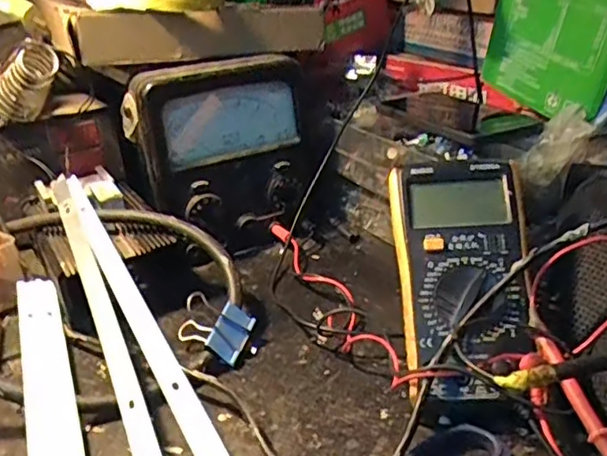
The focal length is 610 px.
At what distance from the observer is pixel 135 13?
21.69 inches

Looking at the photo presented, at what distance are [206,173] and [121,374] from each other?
23.9 centimetres

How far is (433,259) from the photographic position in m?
0.394

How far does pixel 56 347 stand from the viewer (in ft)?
1.448

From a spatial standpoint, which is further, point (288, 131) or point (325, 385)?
point (288, 131)

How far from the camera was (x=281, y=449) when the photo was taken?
1.184ft

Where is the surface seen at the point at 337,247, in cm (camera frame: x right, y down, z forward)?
(3.4, 1.9, 60.4)

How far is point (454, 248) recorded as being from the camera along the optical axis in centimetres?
39.5

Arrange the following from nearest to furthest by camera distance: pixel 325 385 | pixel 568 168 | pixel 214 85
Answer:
pixel 325 385
pixel 568 168
pixel 214 85

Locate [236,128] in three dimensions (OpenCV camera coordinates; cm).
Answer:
(-6.4, -9.5, 58.4)

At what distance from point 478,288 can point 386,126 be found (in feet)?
0.904

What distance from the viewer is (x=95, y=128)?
25.56 inches

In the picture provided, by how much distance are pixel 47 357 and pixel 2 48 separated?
1.153 feet

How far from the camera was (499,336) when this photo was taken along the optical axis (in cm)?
37.1

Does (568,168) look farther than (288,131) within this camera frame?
No

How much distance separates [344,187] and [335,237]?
0.060m

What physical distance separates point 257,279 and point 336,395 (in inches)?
7.23

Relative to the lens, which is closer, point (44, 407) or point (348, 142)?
point (44, 407)

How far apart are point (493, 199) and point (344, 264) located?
0.642 ft

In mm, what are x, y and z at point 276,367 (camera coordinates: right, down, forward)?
(-19, 100, 437)

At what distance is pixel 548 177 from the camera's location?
491mm

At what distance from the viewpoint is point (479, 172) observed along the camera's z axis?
0.417 metres

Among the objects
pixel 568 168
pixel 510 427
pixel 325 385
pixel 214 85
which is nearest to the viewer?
pixel 510 427
